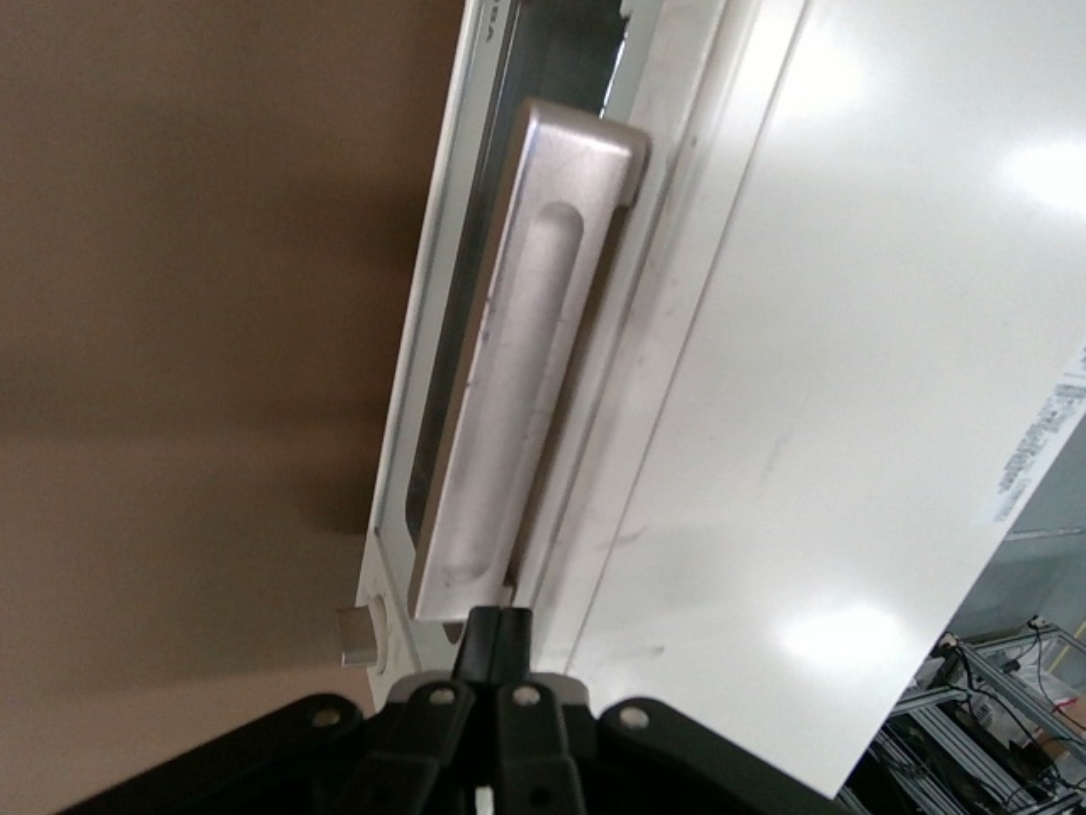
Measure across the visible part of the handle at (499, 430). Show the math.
True size ≈ 13.0 cm
Edges: (447, 620), (588, 115)
Size in the image = √((588 − 447)² + (620 − 115)²) = 524 px
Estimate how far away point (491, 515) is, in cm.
16.6
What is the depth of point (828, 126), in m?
0.132
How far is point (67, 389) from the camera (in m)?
0.281
